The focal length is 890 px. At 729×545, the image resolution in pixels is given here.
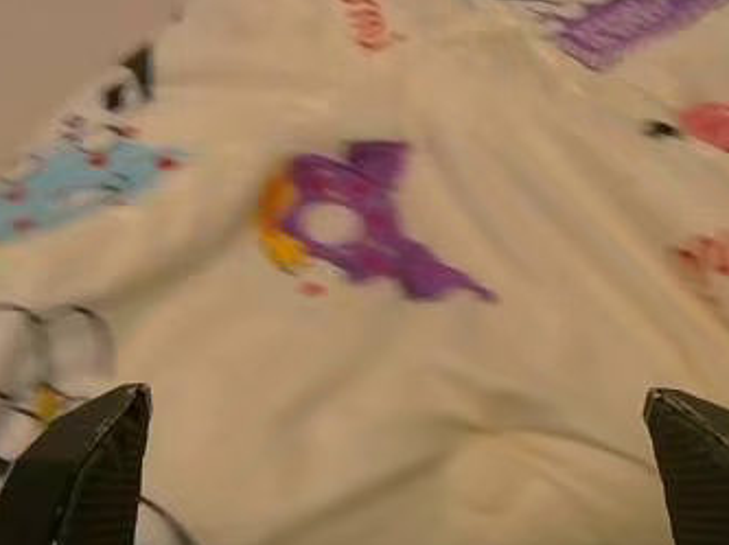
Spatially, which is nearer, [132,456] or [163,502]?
[132,456]

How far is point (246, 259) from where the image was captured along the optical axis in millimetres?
440

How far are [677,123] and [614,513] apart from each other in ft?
1.047

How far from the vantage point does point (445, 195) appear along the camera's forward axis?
1.630ft

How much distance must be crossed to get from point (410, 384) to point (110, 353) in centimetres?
13.6

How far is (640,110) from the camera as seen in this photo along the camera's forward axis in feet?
2.017

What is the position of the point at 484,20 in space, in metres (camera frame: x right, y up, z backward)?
(0.076, 0.158, -0.574)

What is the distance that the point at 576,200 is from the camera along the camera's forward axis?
1.572ft

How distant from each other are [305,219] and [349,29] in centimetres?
24.7

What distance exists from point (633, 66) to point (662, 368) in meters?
0.319

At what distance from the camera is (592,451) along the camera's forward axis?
1.358 feet

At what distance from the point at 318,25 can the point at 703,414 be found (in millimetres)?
590

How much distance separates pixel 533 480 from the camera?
41.5cm

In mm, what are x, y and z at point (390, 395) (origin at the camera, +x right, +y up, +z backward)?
(12, -56, -409)

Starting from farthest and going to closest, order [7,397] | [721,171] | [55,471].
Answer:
[721,171]
[7,397]
[55,471]

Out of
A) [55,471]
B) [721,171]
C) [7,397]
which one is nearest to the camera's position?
[55,471]

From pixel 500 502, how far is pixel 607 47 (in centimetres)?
41.1

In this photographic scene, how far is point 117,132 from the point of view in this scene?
0.567m

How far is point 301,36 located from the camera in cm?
64.3

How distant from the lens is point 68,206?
526 millimetres

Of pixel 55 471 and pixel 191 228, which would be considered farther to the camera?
pixel 191 228

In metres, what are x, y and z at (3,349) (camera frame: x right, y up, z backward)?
(-0.151, -0.032, -0.369)
